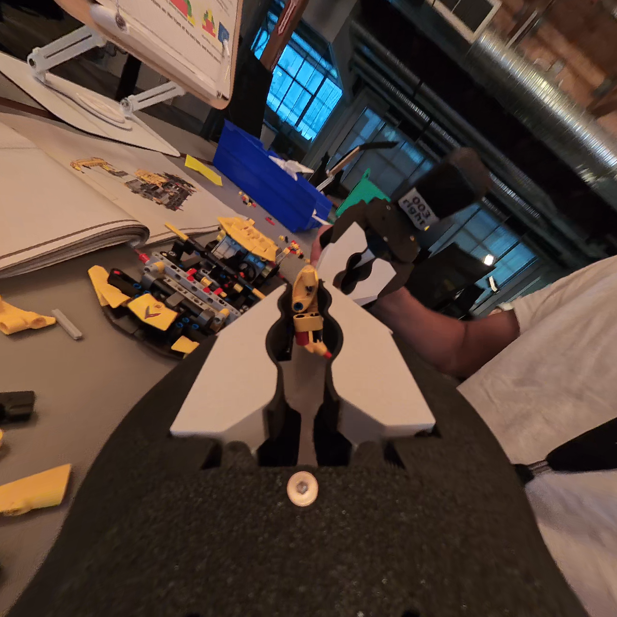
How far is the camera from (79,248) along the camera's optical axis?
18.8 centimetres

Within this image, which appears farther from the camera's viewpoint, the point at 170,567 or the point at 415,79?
the point at 415,79

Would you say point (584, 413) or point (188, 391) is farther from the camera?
point (584, 413)

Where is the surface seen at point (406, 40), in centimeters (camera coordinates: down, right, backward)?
(-409.6, 150.3, -396.4)

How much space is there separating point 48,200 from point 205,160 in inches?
20.71

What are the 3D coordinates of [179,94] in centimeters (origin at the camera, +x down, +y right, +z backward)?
(-37.7, -22.8, -45.6)

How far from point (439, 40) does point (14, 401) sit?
434.5cm

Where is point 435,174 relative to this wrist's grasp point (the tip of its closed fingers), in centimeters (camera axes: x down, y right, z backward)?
(-9.9, 10.7, -6.5)

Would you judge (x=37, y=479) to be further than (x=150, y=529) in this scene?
Yes

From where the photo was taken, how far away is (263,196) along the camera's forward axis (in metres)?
0.629

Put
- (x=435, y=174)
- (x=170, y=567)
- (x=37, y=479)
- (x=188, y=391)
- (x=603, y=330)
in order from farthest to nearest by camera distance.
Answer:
(x=603, y=330), (x=435, y=174), (x=37, y=479), (x=188, y=391), (x=170, y=567)

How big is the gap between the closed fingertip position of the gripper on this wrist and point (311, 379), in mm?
146

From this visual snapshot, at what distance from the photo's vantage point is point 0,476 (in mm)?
101

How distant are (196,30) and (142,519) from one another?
23.63 inches

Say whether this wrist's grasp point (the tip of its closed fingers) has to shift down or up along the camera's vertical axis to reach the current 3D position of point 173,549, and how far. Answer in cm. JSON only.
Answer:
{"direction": "down", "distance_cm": 5.4}

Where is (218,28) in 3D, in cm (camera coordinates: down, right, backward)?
(-47.2, -15.2, -43.6)

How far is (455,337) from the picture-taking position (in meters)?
0.432

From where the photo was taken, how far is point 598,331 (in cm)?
26.7

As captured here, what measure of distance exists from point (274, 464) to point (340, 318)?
13.0cm

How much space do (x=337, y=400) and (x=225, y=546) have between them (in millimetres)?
39

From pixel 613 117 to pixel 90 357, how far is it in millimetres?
4947

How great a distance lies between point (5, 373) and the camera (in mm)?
124

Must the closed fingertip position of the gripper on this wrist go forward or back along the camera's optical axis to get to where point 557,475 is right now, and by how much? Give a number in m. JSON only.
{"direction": "forward", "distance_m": 0.078}

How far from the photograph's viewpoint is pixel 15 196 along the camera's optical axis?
0.181 metres

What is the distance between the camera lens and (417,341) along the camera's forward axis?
1.404 feet

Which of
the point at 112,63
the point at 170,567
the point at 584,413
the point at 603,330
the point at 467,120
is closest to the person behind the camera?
the point at 170,567

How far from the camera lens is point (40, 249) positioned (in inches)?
6.33
